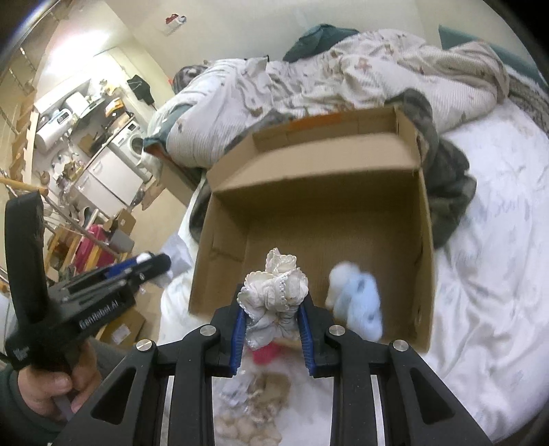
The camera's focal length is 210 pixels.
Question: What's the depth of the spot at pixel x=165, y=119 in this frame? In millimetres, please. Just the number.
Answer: 553

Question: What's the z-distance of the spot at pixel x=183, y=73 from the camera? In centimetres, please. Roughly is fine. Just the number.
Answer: 84

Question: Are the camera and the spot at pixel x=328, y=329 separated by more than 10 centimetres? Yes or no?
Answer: no

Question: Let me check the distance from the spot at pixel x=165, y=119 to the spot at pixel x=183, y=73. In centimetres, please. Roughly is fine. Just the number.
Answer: 62

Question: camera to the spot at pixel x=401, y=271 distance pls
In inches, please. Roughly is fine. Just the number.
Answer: 9

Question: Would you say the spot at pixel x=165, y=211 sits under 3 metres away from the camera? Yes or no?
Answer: yes

